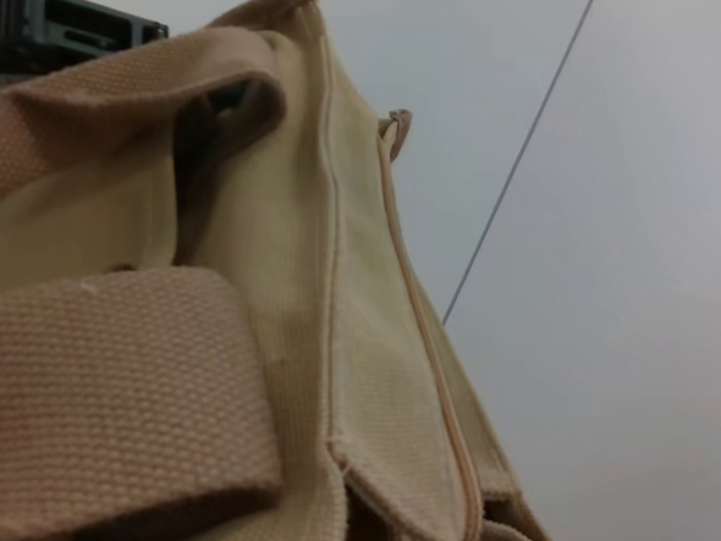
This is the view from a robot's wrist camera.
From where this photo was taken, how far away is the point at [659, 239]? Use cm. Round it. Tell me briefly.
48 centimetres from the camera.

Which of the point at [452, 23] and the point at [570, 214] is the camera farther from? Tell me briefly.
The point at [452, 23] is the farther one.

Find the depth of the point at [554, 186]. Use cm. Round it. Tell me briefly.
It's 53 centimetres away.

